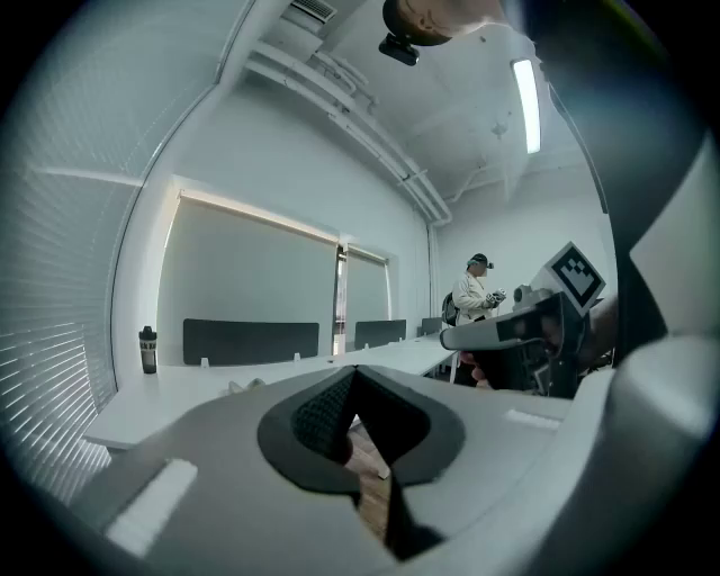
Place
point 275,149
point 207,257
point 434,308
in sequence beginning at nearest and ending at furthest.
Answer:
point 207,257 → point 275,149 → point 434,308

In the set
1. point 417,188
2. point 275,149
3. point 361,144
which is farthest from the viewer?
point 417,188

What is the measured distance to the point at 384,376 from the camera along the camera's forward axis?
91 mm

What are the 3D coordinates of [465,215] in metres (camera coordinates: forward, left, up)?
(2.413, -1.777, 1.184)

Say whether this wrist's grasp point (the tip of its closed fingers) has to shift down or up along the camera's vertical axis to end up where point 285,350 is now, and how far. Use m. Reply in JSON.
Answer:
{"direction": "down", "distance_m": 0.333}

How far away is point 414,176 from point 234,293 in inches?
90.73

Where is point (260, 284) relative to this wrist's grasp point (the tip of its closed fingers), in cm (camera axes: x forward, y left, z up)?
(91.8, 64.3, 7.3)

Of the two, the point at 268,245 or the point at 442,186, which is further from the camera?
the point at 442,186

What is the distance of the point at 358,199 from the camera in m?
1.625

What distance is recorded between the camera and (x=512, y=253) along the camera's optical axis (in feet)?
6.267

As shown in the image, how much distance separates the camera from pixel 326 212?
1344 mm

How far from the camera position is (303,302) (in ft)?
4.015

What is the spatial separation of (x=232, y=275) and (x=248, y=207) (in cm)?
45.1

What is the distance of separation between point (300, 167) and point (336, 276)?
0.978 meters

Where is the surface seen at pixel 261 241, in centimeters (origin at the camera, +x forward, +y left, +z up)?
(104.8, 65.1, 31.1)

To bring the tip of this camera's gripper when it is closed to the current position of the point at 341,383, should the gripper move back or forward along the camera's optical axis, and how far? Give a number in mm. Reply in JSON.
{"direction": "back", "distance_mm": 20}

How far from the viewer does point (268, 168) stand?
996 mm

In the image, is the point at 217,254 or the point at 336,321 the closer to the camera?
the point at 217,254

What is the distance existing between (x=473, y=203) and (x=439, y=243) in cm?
90.5

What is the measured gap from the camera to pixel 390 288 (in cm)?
200.5

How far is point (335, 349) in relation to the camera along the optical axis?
4.573 feet

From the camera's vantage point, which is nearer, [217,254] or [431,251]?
[217,254]

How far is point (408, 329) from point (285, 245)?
1.677 m

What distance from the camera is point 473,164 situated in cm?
188.2

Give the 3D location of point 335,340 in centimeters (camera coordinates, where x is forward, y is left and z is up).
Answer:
(141.8, 18.6, -45.9)

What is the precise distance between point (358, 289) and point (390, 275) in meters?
0.547

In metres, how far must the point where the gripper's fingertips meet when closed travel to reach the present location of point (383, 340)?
1.520
